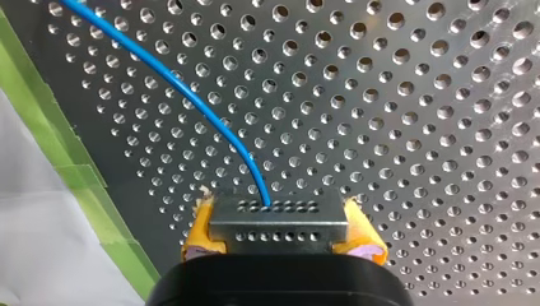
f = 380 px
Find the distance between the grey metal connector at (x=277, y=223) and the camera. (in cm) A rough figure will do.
Roughly 10 cm from the viewpoint.
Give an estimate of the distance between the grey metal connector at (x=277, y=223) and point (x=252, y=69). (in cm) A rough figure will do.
~16 cm
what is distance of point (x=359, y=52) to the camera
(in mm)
Point (x=359, y=52) sits about 222 mm away.
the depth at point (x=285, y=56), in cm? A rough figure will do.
Point (x=285, y=56) sits about 23 cm away.
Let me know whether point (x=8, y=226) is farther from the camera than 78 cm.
nope
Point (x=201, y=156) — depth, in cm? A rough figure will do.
Roughly 29 cm.
